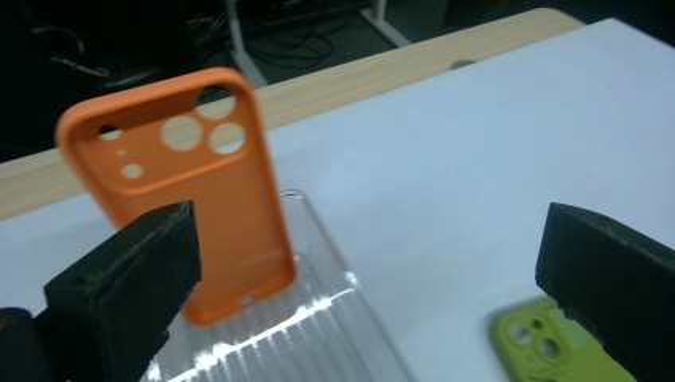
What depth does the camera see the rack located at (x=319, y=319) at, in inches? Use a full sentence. Seen from the camera, the rack located at (x=319, y=319) lies at a depth of 9.1 inches.
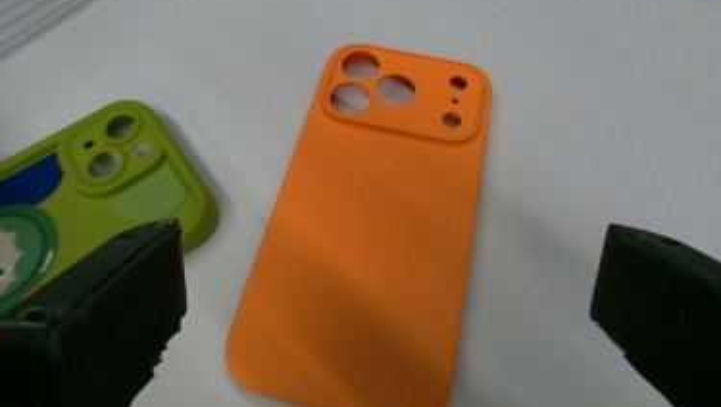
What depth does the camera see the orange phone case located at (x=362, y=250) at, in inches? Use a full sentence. Seen from the camera, the orange phone case located at (x=362, y=250) lies at a depth of 5.9 inches.
